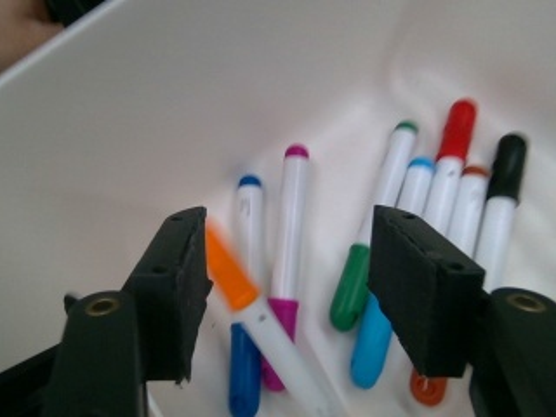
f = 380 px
The estimated depth of the orange-capped marker seen at <231, 278> from the camera is 199 millimeters.
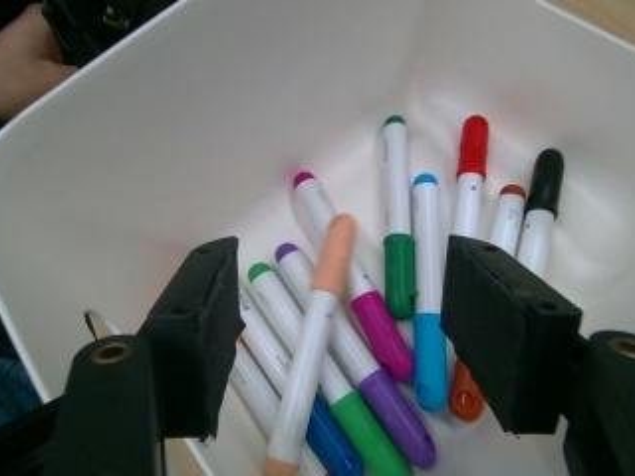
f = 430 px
The estimated depth of the white bin seen at <84, 169> from the camera is 169 millimeters.
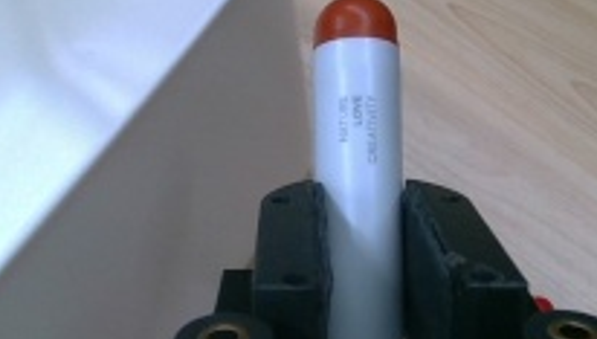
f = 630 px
The estimated depth of the red-capped marker seen at <357, 146> from the camera is 91 millimeters.
